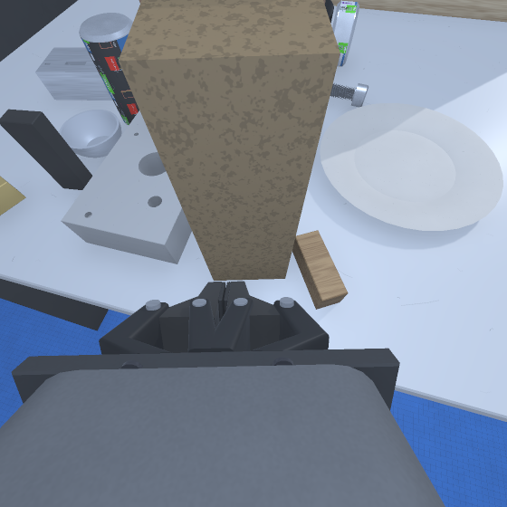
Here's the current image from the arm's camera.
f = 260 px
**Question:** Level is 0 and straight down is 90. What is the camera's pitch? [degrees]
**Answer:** 63

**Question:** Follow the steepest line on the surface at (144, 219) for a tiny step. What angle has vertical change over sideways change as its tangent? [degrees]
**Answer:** 0

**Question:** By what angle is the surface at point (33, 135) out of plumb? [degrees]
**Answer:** 0

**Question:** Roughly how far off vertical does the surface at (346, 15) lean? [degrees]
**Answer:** 57

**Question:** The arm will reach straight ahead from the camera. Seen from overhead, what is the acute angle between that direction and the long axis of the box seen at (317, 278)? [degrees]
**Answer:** 14

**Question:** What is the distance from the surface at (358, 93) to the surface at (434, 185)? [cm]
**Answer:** 18.3

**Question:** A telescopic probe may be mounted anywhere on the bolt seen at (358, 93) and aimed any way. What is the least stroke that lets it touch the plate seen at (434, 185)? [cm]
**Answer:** 0.8

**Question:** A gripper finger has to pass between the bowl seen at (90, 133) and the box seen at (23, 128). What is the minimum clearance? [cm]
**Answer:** 2.1

